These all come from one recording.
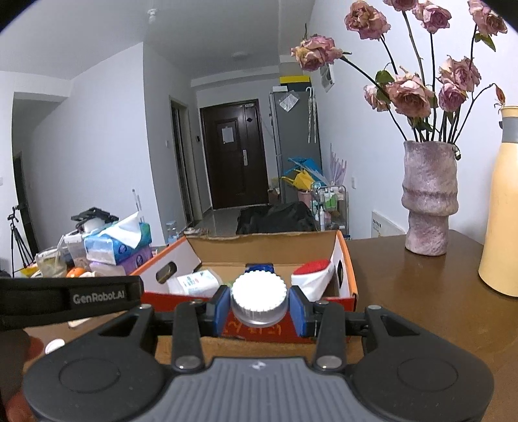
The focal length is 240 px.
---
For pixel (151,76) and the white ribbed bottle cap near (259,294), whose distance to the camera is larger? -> pixel (151,76)
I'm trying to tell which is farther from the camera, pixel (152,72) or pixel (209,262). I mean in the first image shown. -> pixel (152,72)
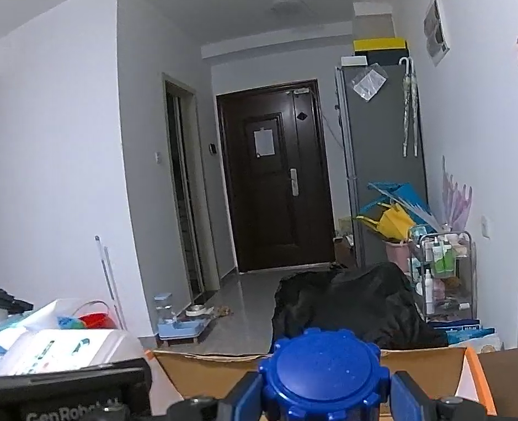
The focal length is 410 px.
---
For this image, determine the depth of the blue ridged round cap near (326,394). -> 0.125 metres
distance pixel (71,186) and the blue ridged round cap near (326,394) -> 2.927 metres
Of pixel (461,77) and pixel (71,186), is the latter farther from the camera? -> yes
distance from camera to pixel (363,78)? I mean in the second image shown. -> 2.759 metres
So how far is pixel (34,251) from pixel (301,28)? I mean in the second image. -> 3.439 metres
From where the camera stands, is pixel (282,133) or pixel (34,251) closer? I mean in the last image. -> pixel (34,251)
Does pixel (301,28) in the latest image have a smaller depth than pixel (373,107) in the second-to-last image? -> no
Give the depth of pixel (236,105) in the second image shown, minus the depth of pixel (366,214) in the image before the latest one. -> 3.179 metres
